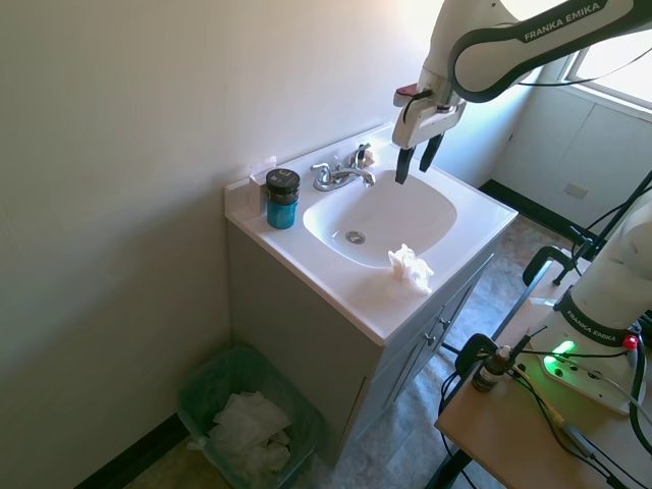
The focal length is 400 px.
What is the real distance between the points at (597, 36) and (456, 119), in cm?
33.7
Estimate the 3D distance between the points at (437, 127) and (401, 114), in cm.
10.8
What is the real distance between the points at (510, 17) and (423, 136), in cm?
22.2
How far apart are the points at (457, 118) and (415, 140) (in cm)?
15.3
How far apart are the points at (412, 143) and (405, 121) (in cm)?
4.5
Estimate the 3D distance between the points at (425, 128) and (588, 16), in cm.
29.4
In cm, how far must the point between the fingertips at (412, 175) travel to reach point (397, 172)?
5.6
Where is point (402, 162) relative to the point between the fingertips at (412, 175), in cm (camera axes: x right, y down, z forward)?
-3.3, -1.5, -6.7
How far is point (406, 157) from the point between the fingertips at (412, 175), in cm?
8.9
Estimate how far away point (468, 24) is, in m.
0.624
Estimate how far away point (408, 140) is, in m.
0.711
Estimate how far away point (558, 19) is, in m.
0.496
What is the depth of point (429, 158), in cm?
85.4
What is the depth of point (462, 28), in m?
0.627
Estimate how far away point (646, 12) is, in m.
0.457
